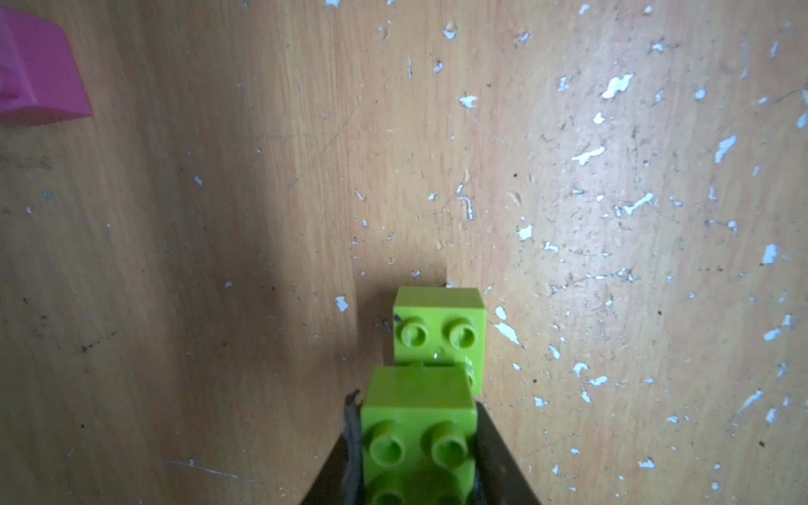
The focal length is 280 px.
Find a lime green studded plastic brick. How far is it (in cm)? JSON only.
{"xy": [419, 411], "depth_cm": 7.1}
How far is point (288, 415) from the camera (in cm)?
15.5
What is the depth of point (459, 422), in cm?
7.2
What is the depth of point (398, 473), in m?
0.070
